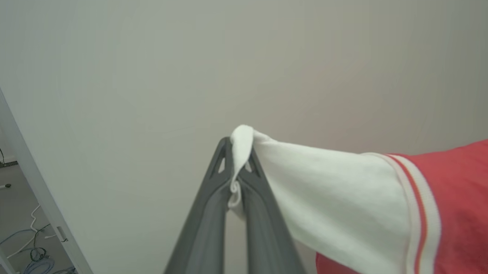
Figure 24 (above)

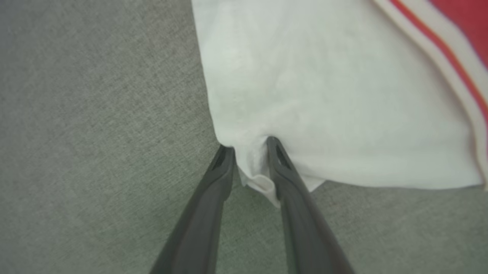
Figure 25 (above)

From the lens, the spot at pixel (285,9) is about 0.087 meters away.
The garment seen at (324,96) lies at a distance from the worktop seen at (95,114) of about 0.122 meters.
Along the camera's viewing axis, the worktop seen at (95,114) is 0.100 meters out.
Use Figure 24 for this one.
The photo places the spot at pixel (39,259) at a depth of 0.799 meters.
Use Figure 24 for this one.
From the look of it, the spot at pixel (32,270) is 0.764 meters from the camera.
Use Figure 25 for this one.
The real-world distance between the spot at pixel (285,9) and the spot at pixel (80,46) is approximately 0.110 meters.
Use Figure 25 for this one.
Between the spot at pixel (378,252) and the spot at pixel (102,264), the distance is 0.165 meters.
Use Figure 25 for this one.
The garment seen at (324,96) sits 0.091 meters from the camera.
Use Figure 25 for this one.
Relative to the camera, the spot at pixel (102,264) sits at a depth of 0.114 meters.
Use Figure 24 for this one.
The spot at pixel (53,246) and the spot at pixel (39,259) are 0.077 meters apart.
